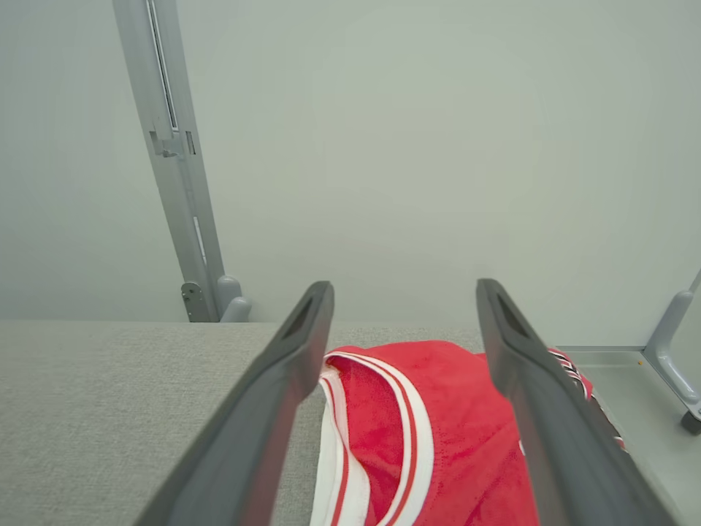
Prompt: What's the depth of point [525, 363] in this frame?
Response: 3.0 inches

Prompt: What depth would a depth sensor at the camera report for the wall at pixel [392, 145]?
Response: 20.2 inches

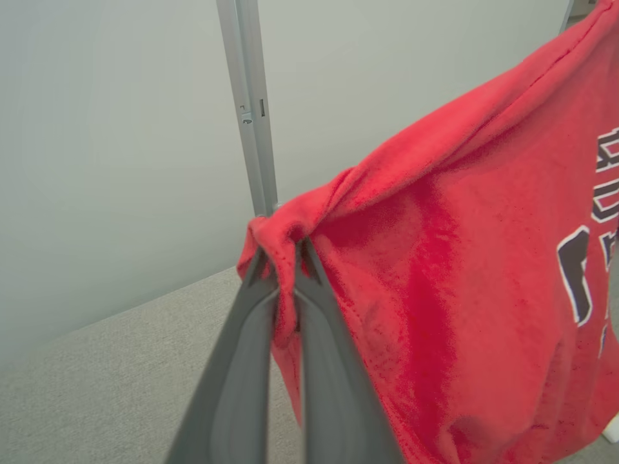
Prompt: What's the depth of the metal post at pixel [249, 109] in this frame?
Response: 21.0 inches

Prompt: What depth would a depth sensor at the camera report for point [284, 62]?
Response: 20.7 inches

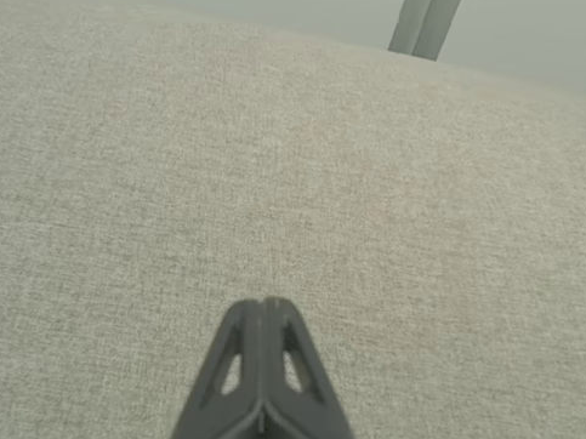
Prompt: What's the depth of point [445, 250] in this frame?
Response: 9.8 inches

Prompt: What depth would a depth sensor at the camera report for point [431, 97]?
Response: 14.6 inches

